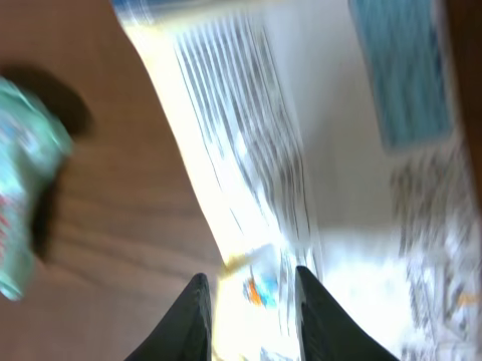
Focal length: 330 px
how far left or right do the fingers have to go to be in line with the teal packet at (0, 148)
[A] left 13 cm [B] right 13 cm
=> [A]
Tell me the distance from the camera to the teal packet.
[A] 17 cm [B] 30 cm [C] 10 cm
=> [A]
